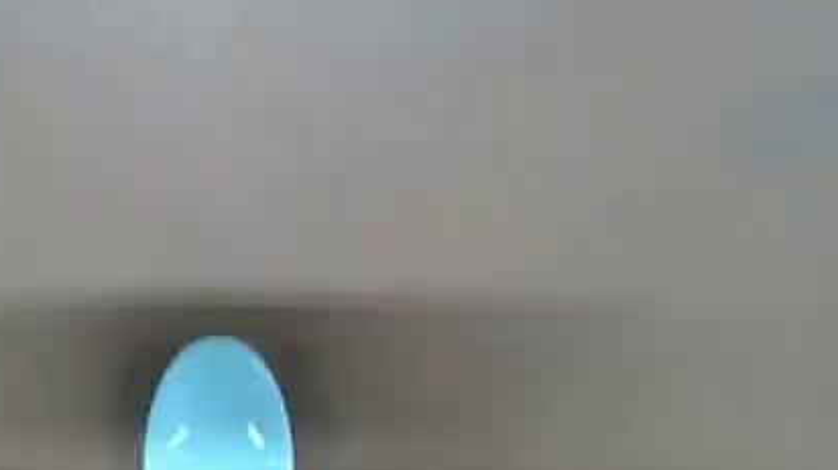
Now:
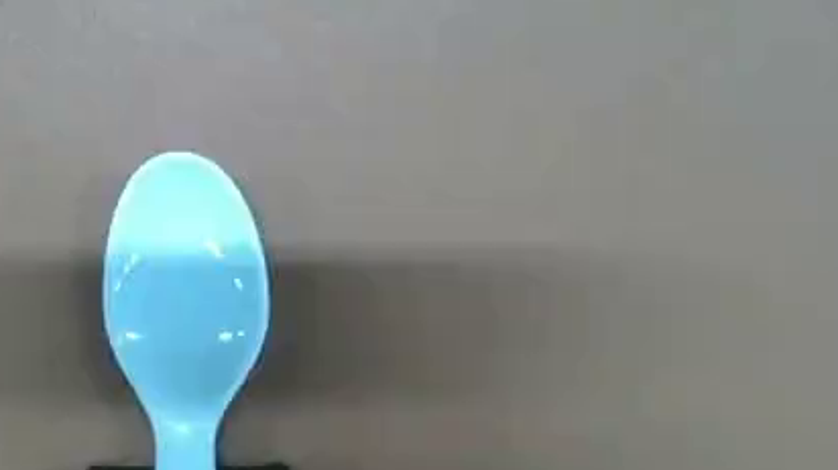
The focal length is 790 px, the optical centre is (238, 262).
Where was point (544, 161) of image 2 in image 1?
[514, 359]
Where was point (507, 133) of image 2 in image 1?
[482, 335]
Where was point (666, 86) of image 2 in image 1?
[618, 297]
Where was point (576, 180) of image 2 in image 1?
[542, 375]
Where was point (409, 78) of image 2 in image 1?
[398, 289]
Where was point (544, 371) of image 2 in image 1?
out of view
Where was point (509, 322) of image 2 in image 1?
out of view
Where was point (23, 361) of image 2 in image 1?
out of view
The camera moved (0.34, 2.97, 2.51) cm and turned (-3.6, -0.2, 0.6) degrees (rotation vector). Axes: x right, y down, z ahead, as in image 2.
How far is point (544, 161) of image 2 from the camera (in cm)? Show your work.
In image 1: (514, 359)
Lens distortion: small
Without the rotation = (514, 359) rotated by (3.6, 0.2, -0.6) degrees = (516, 306)
Shift in y = 306 − 161 = 145 px
Pixels from centre = 306 − 262 = 44 px
Depth = (focal length × move down − pixels from centre × move ahead) / shift = (790 × 2.97 − 44 × 2.51) / 145 = (2346.3 − 110.44) / 145 = 2235.86 / 145 = 15.4 cm
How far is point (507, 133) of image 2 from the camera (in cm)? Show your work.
In image 1: (482, 335)
Lens distortion: small
Without the rotation = (482, 335) rotated by (3.6, 0.2, -0.6) degrees = (485, 283)
Shift in y = 283 − 133 = 150 px
Pixels from centre = 283 − 262 = 21 px
Depth = (focal length × move down − pixels from centre × move ahead) / shift = (790 × 2.97 − 21 × 2.51) / 150 = (2346.3 − 52.71) / 150 = 2293.59 / 150 = 15.3 cm
